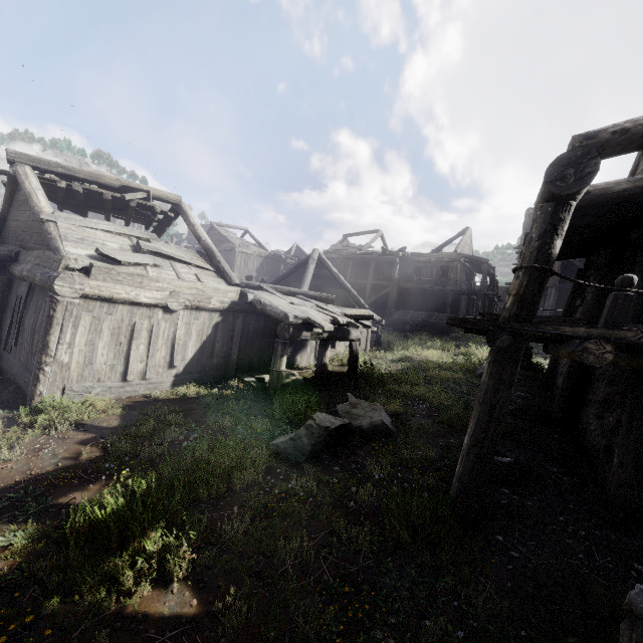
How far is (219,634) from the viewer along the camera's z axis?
299 centimetres

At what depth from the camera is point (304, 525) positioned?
4570mm

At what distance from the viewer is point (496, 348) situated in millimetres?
4328

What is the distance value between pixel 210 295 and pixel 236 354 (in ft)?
7.45

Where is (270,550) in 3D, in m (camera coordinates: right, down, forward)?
(-0.63, 2.85, 4.01)

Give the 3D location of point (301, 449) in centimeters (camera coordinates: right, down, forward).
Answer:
(-39, 254, 637)

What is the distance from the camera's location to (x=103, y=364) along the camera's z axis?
804cm

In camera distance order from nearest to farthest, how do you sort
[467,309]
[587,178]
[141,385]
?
1. [587,178]
2. [141,385]
3. [467,309]

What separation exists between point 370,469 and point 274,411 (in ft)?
10.9

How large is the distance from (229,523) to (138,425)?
3418mm

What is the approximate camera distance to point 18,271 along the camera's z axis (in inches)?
344

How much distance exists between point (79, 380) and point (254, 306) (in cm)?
510

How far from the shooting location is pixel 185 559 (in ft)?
12.5

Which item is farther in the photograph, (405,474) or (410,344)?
(410,344)

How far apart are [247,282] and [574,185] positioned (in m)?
12.3

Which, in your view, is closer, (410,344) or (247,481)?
(247,481)

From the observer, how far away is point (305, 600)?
3.47 meters

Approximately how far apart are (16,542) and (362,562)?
403 centimetres

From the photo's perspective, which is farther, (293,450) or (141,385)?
(141,385)

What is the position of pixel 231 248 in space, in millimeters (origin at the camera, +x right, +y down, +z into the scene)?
(-10139, -8213, 36250)

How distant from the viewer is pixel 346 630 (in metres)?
3.20

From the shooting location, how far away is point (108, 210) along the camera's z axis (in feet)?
39.1

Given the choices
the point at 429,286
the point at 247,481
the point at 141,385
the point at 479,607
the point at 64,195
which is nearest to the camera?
the point at 479,607
